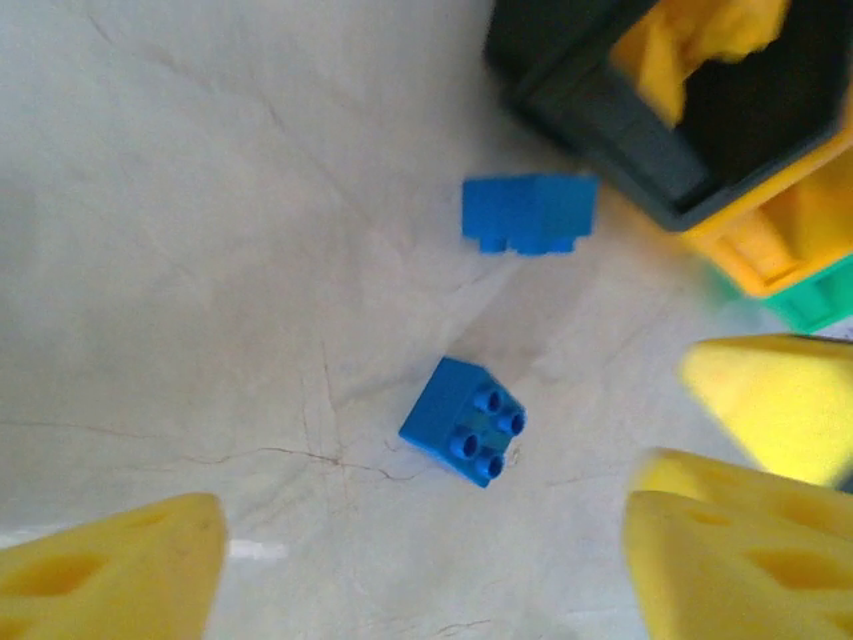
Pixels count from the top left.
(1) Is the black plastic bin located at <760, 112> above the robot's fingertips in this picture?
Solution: yes
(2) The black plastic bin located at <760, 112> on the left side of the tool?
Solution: no
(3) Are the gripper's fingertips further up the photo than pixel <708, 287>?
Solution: no
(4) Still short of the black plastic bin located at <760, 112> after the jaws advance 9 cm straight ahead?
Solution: yes
